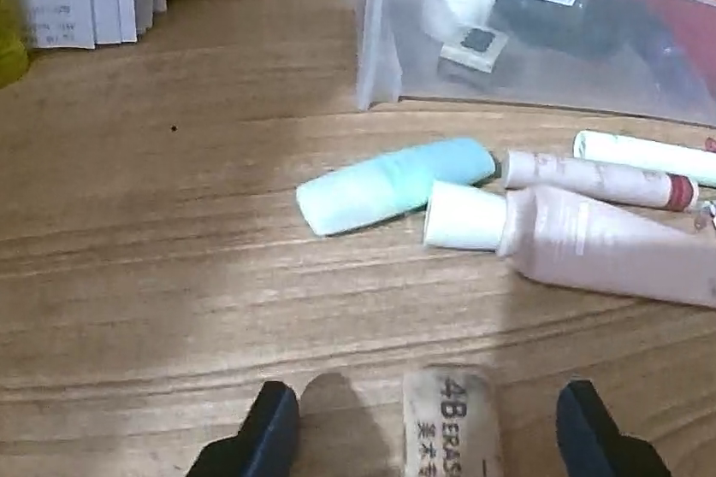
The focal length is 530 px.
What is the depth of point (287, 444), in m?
0.102
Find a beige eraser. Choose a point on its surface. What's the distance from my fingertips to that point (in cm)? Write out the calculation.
Where the fingertips would meet: pixel (427, 395), depth ≈ 13.1 cm
Beige eraser: pixel (451, 475), depth ≈ 11.4 cm
Ahead = object depth - fingertip depth = 11.4 - 13.1 = -1.7 cm
Right of the fingertips ≈ 0.5 cm
Down from the fingertips ≈ 1.5 cm
Distance = √(ahead² + right² + down²) = √((-1.7)² + 0.5² + 1.5²) = 2.3 cm
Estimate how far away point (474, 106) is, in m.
0.233
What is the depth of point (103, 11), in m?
0.216
